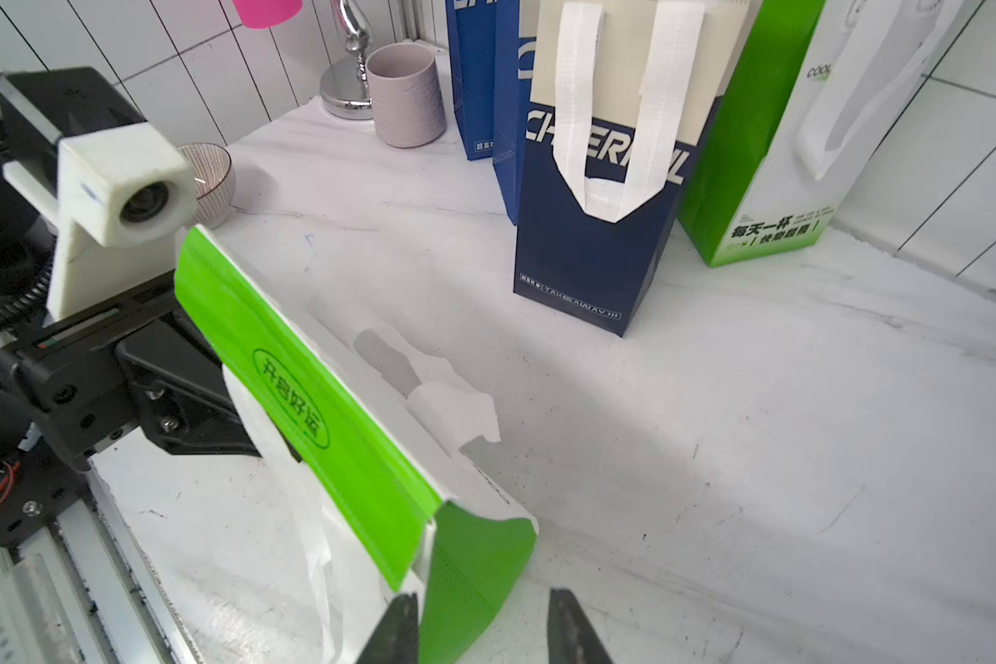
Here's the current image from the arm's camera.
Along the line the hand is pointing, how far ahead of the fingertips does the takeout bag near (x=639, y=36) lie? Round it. Approx. 10 inches
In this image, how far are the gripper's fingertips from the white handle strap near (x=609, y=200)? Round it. Approx. 11 inches
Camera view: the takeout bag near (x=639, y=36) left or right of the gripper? Right
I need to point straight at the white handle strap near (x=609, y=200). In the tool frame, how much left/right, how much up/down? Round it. 3 inches to the right, 2 inches up
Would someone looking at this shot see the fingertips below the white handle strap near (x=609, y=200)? Yes
